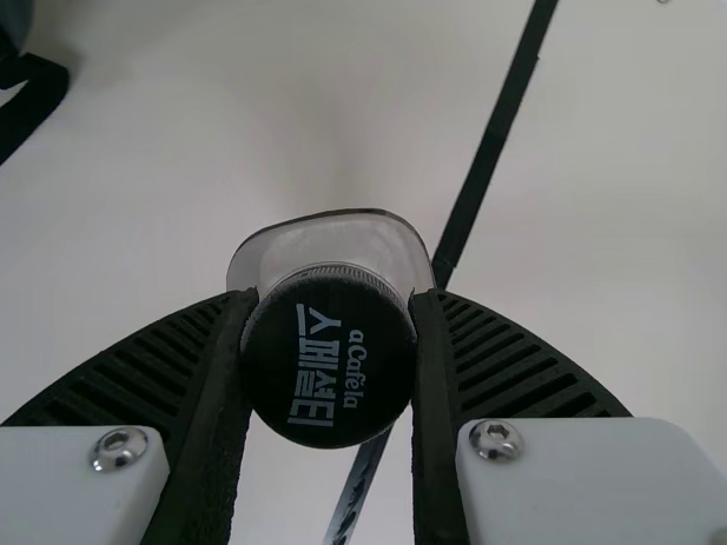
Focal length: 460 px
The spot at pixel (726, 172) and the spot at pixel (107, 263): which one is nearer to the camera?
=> The spot at pixel (107, 263)
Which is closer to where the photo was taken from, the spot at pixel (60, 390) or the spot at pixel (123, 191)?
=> The spot at pixel (60, 390)
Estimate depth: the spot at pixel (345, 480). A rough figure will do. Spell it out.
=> Thirteen inches
